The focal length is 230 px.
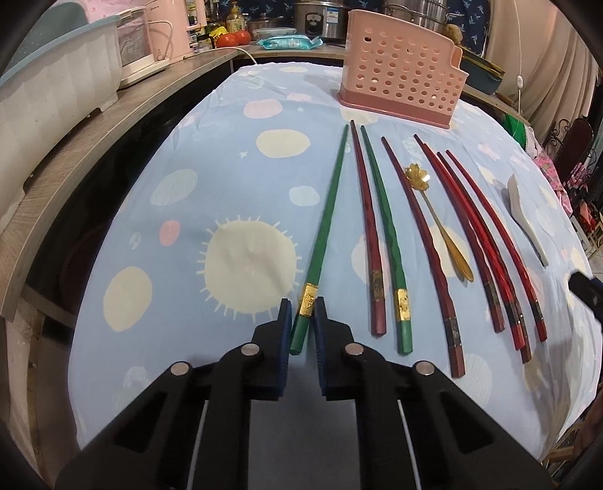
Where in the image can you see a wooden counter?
(75, 151)

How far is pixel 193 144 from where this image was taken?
0.215m

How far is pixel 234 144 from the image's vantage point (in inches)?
8.38

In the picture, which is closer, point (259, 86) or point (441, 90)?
point (441, 90)

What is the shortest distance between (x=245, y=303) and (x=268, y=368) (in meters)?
0.060

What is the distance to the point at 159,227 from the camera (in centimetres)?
15.5

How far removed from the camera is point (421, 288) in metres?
0.136

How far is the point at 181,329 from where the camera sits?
0.381 ft

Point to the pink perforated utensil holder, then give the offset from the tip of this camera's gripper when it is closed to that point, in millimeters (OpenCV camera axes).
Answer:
(401, 75), offset (134, -260, 97)

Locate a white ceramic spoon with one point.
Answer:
(520, 214)

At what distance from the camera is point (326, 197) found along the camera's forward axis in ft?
0.573

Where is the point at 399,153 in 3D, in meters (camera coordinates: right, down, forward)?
(0.103, -0.097, 0.217)

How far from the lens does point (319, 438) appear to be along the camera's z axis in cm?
8.7

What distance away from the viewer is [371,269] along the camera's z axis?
142mm

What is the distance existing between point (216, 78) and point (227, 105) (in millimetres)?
285

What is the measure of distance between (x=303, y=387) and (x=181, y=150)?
24.4 centimetres

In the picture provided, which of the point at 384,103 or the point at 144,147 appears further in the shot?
the point at 144,147

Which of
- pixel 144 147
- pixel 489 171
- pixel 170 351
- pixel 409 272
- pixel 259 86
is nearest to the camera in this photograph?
pixel 170 351

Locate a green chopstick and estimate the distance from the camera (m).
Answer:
(326,222), 0.161 m

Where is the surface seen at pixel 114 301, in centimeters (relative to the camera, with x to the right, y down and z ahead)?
(-13.3, 4.0, 12.1)

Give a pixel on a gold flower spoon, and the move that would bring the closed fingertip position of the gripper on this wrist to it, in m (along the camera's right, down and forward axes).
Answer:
(437, 219), offset (0.114, -0.056, 0.039)

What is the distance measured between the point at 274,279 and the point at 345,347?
2.66 inches
